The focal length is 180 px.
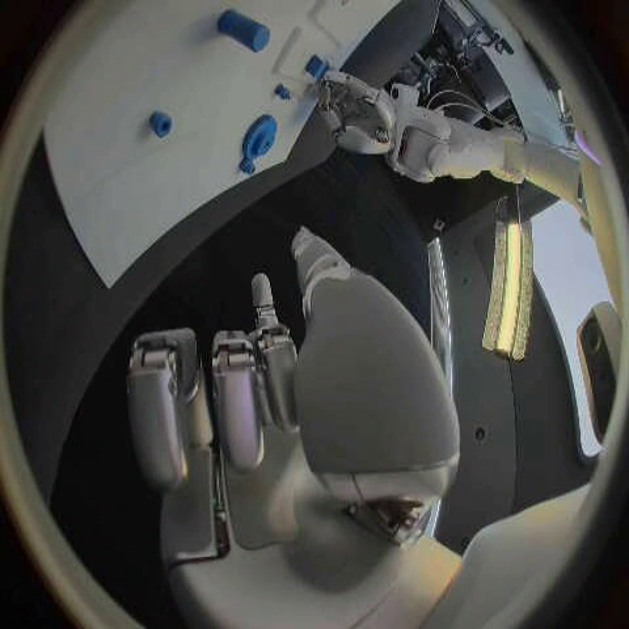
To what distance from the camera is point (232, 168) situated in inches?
8.49

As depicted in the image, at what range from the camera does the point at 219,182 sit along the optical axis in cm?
21.5

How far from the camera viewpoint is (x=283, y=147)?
302 mm

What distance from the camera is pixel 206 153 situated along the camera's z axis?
14.9cm

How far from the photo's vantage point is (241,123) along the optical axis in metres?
0.158

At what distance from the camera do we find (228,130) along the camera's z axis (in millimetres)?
150

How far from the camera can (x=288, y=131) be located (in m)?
0.266

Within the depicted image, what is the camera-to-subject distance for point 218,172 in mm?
194

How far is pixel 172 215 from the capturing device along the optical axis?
0.553ft
